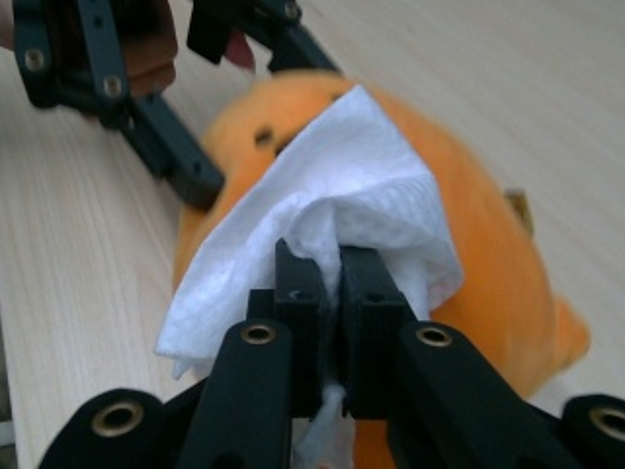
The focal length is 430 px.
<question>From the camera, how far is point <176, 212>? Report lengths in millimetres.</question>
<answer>It's about 239 millimetres away.</answer>
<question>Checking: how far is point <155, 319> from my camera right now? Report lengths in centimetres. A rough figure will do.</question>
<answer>Maybe 20 centimetres.</answer>
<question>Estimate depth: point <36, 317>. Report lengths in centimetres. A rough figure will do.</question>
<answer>I'd say 20 centimetres.</answer>
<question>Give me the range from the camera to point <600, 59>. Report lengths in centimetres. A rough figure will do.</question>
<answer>About 35 centimetres from the camera.</answer>
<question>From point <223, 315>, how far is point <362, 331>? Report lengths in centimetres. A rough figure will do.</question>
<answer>Looks like 3 centimetres.</answer>
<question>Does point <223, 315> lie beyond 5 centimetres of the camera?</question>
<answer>yep</answer>
